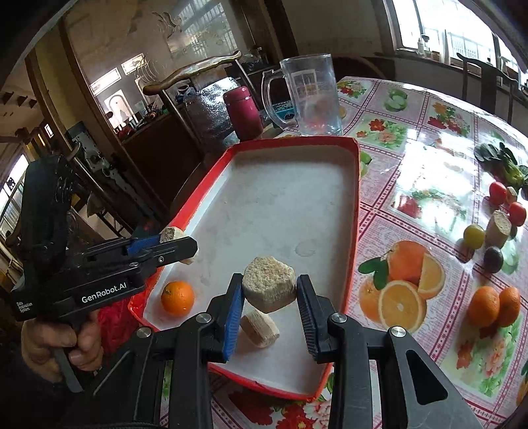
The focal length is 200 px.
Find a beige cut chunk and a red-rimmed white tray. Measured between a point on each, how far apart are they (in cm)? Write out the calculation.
Beige cut chunk: pixel (268, 282), depth ≈ 10.6 cm
Red-rimmed white tray: pixel (283, 198), depth ≈ 24.7 cm
Difference across the image ≈ 6.7 cm
Depth difference = 24.7 − 10.6 = 14.1 cm
Distance = √(difference across the image² + depth difference²) = √(6.7² + 14.1²) = 15.6 cm
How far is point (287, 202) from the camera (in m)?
0.241
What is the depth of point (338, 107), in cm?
27.3
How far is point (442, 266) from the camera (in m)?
0.136
